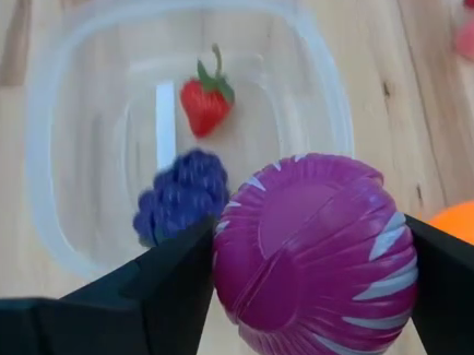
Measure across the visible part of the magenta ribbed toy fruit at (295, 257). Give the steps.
True size ≈ 4.6 cm
Opposite edges: (214, 257), (415, 257)
Apparent size = 415 − 214 = 201 px
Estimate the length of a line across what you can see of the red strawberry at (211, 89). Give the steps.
True size ≈ 2.9 cm
Opposite edges: (181, 99), (228, 84)
Apparent size = √((228 − 181)² + (99 − 84)²) = 49 px
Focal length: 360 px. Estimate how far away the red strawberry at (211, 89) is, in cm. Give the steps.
Distance from the camera = focal length × true size ÷ apparent size = 360 × 2.9 ÷ 49 = 21.3 cm
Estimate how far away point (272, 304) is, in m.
0.078
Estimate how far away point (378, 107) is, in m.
0.247
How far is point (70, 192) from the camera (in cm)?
21.6
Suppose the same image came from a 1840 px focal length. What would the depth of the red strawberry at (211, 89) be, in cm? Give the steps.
Distance from the camera = focal length × true size ÷ apparent size = 1840 × 2.9 ÷ 49 = 108.9 cm
